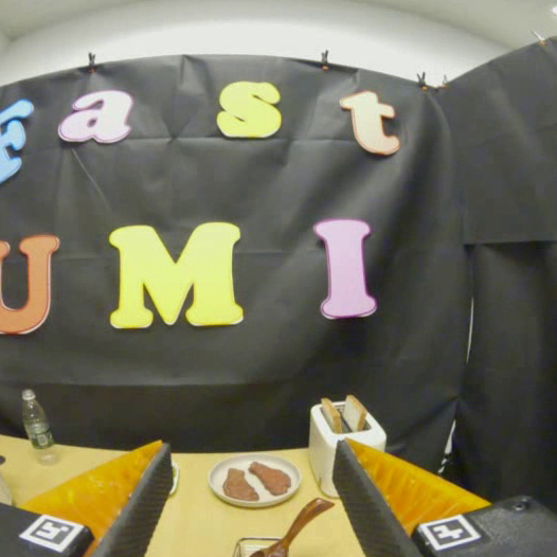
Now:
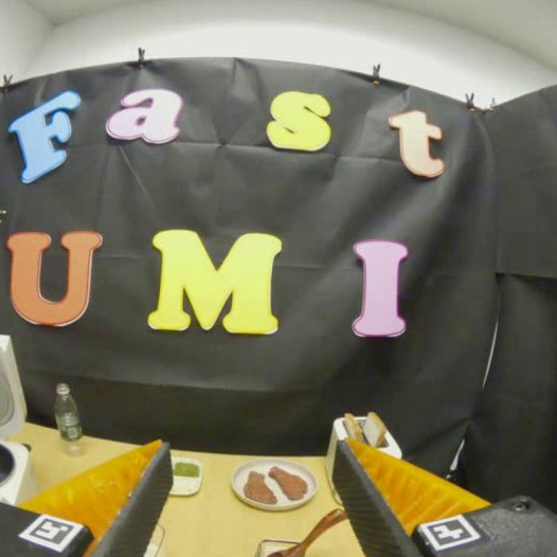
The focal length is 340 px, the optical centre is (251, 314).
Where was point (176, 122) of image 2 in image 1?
[127, 120]
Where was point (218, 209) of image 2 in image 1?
[173, 202]
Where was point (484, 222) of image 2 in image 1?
[447, 196]
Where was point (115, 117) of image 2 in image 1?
[68, 120]
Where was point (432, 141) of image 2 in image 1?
[385, 119]
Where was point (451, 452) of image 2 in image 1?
[444, 434]
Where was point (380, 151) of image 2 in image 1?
[333, 133]
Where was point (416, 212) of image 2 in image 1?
[376, 189]
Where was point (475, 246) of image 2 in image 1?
[441, 220]
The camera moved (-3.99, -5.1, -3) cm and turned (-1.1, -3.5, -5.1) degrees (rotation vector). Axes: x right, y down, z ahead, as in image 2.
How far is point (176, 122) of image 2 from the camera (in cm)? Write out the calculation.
In image 1: (127, 120)
Lens distortion: too large to triangulate
Depth by eye ≈ 84.9 cm
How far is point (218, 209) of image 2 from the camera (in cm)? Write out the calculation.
In image 1: (173, 202)
Lens distortion: too large to triangulate
Depth by eye ≈ 89.2 cm
